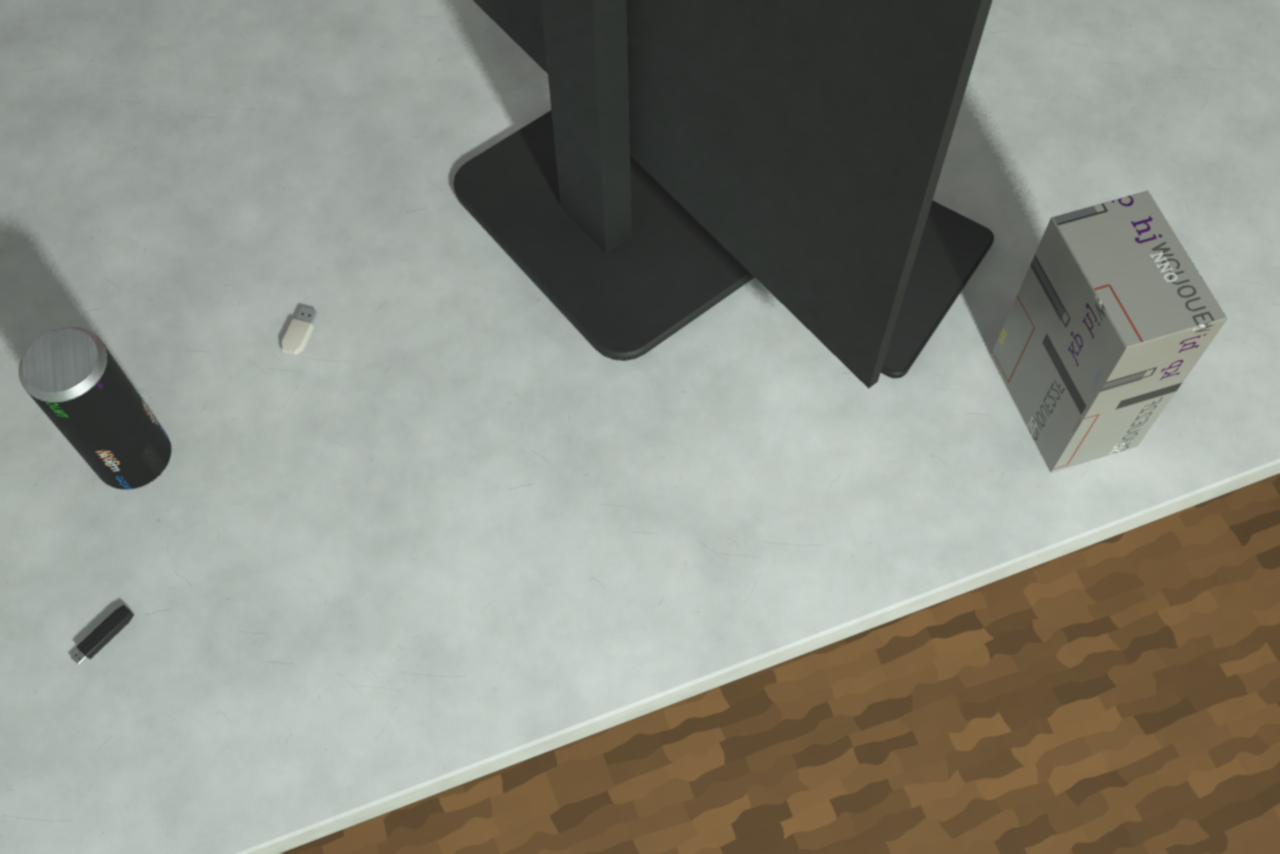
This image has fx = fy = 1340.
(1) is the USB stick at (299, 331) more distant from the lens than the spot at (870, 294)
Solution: Yes
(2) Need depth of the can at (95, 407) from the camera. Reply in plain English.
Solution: The camera's distance to the can at (95, 407) comes out to 82.6 cm.
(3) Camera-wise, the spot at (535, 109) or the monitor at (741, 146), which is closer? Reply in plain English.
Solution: Of the spot at (535, 109) and the monitor at (741, 146), the lower depth value goes to the monitor at (741, 146).
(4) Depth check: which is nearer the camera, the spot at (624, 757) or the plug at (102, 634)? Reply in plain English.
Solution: Comparing the spot at (624, 757) with the plug at (102, 634), the nearer to the camera is the plug at (102, 634).
